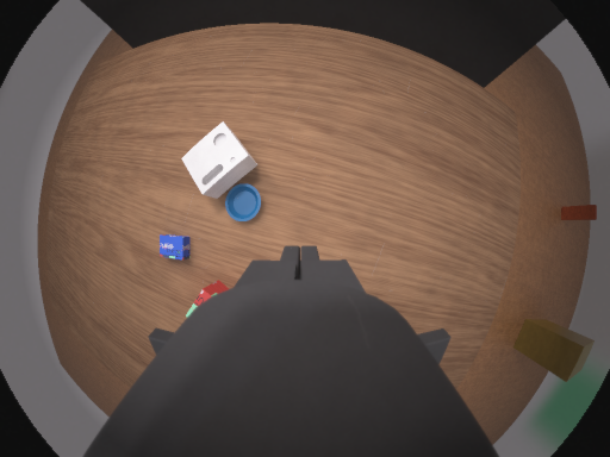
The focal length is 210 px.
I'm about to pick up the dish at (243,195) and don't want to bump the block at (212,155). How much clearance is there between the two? 7 millimeters
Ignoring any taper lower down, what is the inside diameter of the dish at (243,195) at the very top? 46 millimeters
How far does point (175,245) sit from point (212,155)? 148 millimeters
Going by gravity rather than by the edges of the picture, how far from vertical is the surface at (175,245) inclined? 90°
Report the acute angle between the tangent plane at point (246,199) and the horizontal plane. 1°
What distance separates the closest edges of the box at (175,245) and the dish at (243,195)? 81 millimeters
